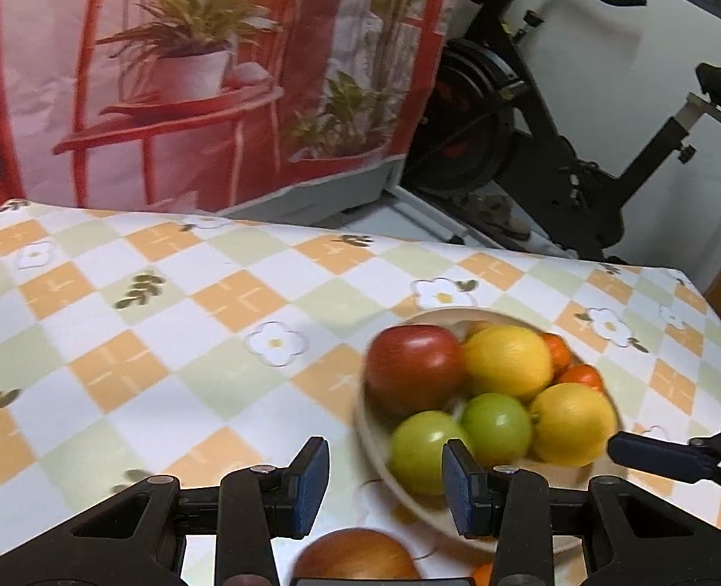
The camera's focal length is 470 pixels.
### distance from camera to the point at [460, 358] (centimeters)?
About 27.4cm

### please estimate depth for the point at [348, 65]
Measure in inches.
About 38.0in

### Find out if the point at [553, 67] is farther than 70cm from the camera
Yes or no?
Yes

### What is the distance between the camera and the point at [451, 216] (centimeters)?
About 144.1cm

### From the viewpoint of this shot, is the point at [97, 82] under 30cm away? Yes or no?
No

